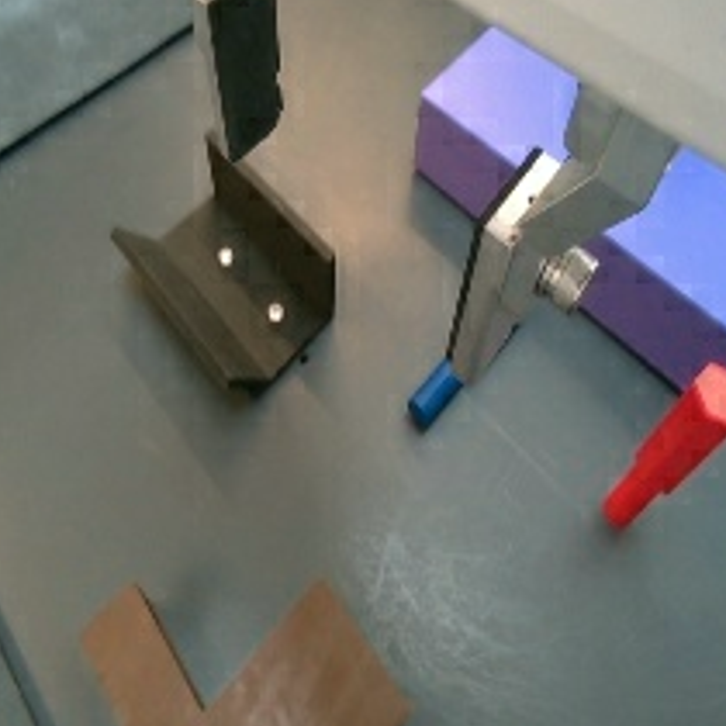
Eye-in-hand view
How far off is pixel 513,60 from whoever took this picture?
Around 39.7 centimetres
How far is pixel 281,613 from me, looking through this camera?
Around 28.3 centimetres
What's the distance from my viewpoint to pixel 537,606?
Around 29.4 centimetres
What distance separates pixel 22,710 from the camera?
Around 24.7 centimetres
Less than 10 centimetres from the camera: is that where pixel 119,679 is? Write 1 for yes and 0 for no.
0
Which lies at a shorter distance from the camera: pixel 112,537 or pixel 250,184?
Pixel 112,537
